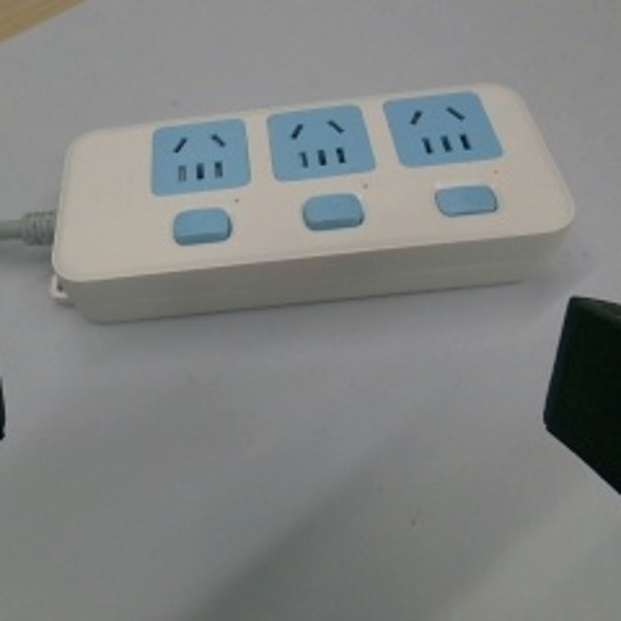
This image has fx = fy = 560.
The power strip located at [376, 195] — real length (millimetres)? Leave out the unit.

166

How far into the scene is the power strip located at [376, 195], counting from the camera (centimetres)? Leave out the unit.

18.2

